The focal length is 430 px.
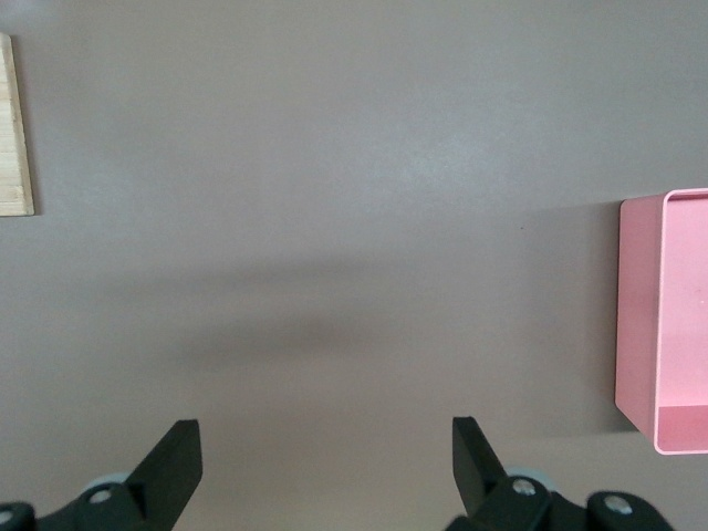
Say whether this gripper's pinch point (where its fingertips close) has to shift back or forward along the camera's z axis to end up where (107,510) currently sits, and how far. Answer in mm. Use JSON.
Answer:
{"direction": "back", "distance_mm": 66}

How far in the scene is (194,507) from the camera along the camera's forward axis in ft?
2.163

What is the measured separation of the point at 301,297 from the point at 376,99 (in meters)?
0.289

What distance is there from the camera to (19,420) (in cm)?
64.9

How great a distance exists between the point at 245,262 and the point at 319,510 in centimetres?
39.7

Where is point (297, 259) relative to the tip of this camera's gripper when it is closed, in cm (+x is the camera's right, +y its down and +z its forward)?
(-7.3, -7.1, 43.9)

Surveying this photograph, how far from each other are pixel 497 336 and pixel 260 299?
342 mm

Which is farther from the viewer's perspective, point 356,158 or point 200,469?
point 356,158

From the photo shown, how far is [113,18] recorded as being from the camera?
56.5 cm

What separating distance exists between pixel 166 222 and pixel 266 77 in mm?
243

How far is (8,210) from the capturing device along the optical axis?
1.950 ft

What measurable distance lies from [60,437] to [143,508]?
2.292ft

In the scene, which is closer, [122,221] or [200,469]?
[200,469]

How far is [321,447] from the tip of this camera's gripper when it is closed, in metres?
0.523

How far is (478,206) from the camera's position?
0.585 meters

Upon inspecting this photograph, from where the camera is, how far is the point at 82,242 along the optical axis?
608 mm

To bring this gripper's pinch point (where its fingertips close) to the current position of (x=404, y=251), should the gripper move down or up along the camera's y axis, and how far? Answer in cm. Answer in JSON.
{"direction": "up", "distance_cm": 8.1}

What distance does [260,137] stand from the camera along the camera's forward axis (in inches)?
22.87

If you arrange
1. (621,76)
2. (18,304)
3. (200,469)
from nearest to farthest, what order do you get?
(200,469)
(621,76)
(18,304)

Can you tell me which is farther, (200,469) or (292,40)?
(292,40)

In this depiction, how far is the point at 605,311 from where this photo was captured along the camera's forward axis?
599mm

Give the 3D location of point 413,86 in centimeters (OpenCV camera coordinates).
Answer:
(7.5, -23.9, 56.5)

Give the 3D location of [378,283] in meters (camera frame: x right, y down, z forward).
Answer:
(0.031, 0.023, 0.604)

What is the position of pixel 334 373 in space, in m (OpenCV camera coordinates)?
(-0.032, 0.154, 0.624)

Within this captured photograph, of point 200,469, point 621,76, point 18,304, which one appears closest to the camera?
point 200,469

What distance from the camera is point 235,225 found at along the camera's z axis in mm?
599

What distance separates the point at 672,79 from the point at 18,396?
1030 mm
